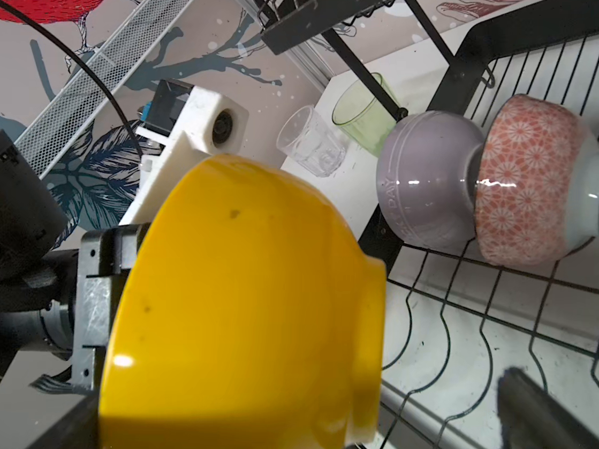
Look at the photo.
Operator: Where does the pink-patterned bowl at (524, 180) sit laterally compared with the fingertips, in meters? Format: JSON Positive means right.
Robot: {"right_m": 0.121}
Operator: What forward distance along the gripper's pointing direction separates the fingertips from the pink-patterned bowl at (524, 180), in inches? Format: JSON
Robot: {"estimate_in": 4.9}
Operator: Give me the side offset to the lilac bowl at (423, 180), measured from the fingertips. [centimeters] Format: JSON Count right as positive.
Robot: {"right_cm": 8.1}
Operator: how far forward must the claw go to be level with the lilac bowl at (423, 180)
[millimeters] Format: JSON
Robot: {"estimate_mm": 178}
